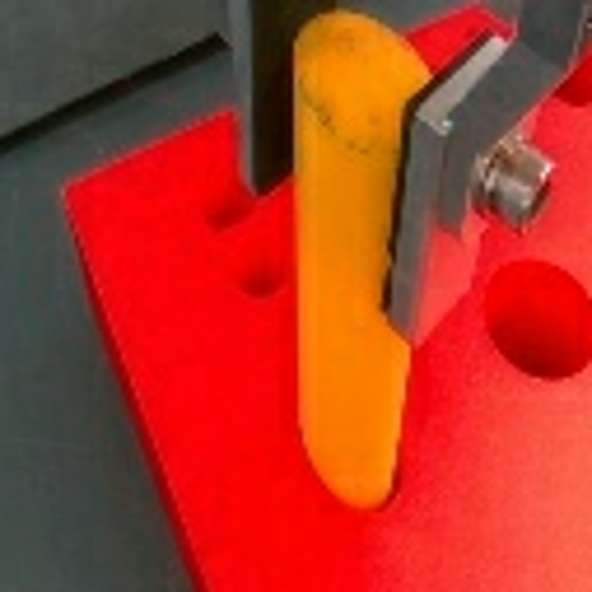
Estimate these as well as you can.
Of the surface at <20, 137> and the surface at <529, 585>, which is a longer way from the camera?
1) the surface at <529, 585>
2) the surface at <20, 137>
2
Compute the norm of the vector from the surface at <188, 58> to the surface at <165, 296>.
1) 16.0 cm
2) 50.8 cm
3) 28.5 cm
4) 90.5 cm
1
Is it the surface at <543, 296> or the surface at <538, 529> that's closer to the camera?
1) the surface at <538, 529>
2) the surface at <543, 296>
1
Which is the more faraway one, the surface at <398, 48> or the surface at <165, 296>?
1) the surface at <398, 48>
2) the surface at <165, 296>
2
